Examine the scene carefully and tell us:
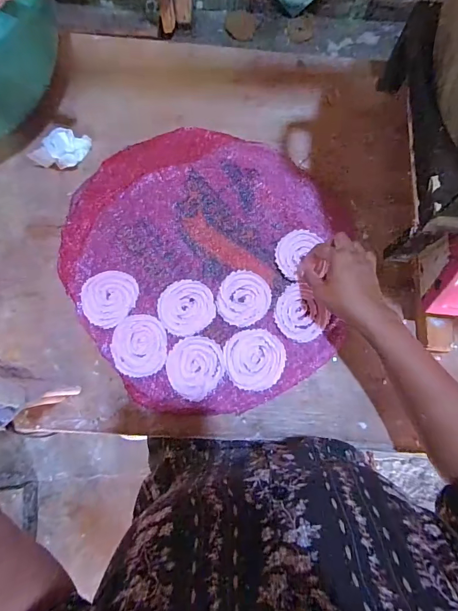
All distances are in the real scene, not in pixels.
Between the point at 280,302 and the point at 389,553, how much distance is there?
0.312 meters

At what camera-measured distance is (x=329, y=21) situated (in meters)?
0.726

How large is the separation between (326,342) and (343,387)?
6.7 cm

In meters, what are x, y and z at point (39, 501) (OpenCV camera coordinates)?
(-0.651, 0.677, 1.300)

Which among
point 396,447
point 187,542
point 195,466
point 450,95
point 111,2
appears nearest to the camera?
point 187,542

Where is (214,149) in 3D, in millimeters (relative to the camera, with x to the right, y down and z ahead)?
(-23, -244, 566)

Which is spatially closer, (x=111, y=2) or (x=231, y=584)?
(x=231, y=584)

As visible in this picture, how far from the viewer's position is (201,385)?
0.489 metres

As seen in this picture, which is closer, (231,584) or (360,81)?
(231,584)

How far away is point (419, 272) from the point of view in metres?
0.497

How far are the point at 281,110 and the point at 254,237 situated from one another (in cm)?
23.4

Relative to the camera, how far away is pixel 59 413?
487mm

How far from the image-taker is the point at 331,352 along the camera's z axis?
1.664ft

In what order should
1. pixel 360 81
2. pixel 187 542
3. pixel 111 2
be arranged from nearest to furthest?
pixel 187 542 < pixel 360 81 < pixel 111 2

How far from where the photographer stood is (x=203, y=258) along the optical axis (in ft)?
1.745

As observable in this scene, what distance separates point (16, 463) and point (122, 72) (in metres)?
1.310

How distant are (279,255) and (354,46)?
52.3cm

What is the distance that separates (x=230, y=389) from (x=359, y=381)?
18.2 centimetres

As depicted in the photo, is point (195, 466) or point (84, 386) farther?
point (84, 386)

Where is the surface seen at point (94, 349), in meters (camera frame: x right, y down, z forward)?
(-0.184, 0.060, 0.508)

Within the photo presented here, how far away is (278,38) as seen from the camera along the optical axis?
72.2 centimetres

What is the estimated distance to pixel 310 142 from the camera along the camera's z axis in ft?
1.907

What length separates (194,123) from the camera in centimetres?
59.8
